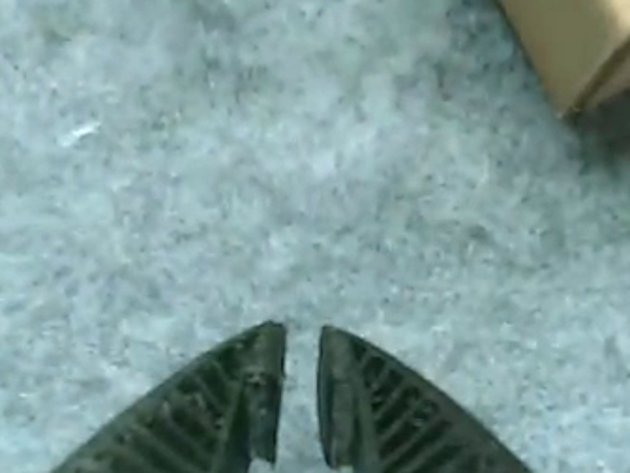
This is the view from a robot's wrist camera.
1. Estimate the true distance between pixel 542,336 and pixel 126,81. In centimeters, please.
8.2
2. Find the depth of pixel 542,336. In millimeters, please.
135
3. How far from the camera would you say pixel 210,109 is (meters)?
0.145
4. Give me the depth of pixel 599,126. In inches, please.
5.4
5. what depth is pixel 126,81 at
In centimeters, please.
14.7
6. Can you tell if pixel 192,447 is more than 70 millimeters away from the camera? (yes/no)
Yes
